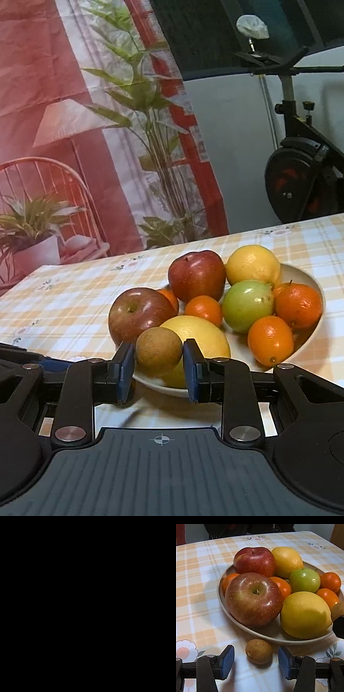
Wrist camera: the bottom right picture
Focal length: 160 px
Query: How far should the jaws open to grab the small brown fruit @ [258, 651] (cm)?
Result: 2.9 centimeters
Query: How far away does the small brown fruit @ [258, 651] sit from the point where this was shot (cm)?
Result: 15.8 centimeters
